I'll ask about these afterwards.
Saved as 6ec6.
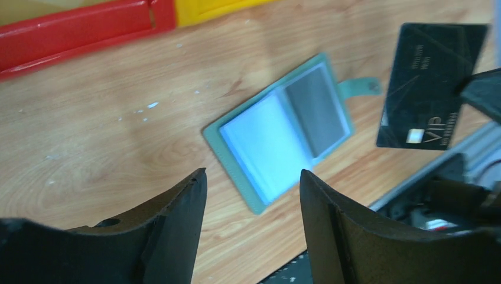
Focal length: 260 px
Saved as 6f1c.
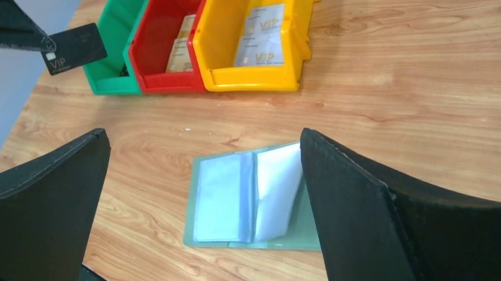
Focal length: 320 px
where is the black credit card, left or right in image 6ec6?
right
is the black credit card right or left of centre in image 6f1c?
left
